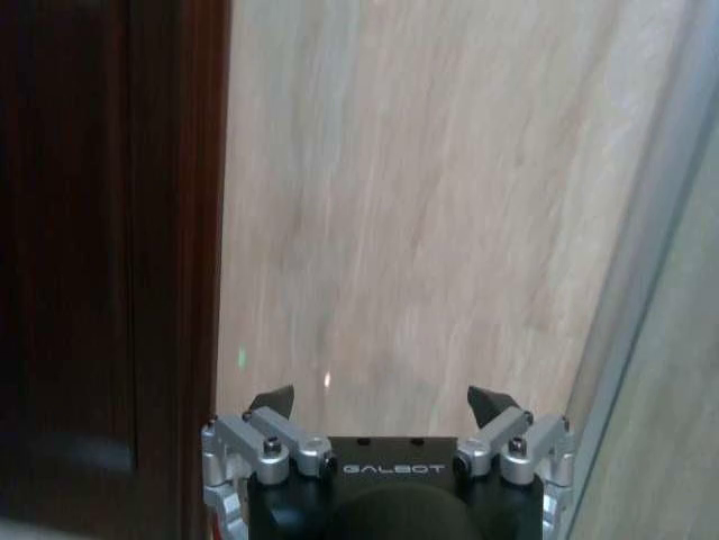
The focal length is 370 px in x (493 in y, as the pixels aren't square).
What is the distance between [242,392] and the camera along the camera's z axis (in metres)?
0.520

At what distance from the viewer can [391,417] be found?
0.519 m

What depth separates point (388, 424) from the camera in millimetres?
521
